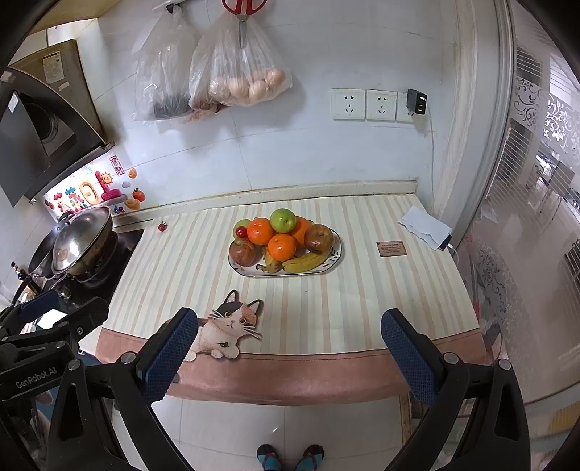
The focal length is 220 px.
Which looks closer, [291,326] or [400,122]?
[291,326]

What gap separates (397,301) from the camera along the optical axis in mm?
432

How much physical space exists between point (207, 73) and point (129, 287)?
615 millimetres

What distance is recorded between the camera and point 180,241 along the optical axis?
64.9cm

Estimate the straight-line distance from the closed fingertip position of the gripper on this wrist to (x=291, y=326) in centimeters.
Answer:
32.7

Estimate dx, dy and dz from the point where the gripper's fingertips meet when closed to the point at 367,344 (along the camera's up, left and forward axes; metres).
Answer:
(-0.152, -0.152, 0.253)

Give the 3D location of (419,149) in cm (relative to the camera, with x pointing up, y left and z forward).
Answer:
(29.7, -40.4, 55.5)

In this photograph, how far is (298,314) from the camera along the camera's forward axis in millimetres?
446

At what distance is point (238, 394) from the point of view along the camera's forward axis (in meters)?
0.354

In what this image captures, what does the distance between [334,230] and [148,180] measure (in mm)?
648

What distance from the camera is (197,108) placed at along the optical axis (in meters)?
0.390

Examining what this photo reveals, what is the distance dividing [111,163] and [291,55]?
0.691 meters

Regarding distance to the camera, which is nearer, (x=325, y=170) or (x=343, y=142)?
(x=343, y=142)

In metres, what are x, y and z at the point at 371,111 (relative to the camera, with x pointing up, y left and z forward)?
(0.357, -0.221, 0.483)

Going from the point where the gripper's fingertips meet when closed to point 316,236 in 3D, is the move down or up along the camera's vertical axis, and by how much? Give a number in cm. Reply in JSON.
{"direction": "up", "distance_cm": 5.6}

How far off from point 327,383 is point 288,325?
14.2cm

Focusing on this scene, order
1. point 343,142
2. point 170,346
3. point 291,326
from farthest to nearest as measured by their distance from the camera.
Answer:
point 343,142 > point 291,326 > point 170,346

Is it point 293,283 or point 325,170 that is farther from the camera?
point 325,170

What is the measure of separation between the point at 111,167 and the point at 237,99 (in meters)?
0.565

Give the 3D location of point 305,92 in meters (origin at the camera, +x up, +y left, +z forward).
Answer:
(0.383, -0.043, 0.464)

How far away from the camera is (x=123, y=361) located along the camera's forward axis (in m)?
0.063

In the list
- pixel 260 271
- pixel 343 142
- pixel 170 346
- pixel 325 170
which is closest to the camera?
pixel 170 346

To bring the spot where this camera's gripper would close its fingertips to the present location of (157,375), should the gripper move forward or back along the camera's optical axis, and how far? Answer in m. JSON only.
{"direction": "back", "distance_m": 0.061}

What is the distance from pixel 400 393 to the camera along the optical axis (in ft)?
1.114

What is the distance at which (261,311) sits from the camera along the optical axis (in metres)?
0.463

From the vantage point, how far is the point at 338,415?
0.855 m

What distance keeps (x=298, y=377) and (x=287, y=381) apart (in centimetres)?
2.1
